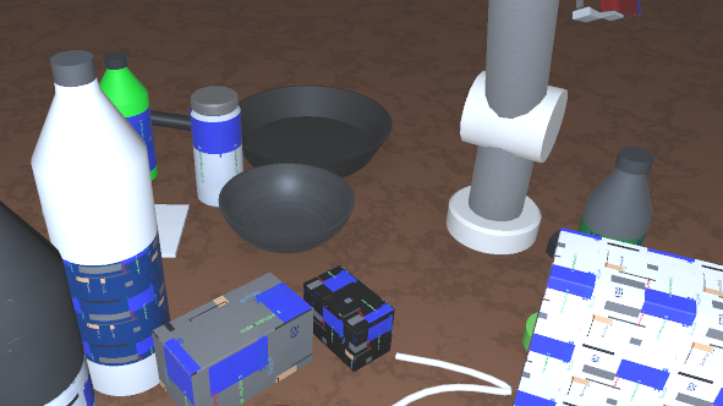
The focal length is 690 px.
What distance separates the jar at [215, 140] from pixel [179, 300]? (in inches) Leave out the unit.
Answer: 7.9
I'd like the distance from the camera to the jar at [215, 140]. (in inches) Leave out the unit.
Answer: 31.9
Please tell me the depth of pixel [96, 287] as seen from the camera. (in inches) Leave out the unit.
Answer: 21.2
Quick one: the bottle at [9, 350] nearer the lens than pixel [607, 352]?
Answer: Yes
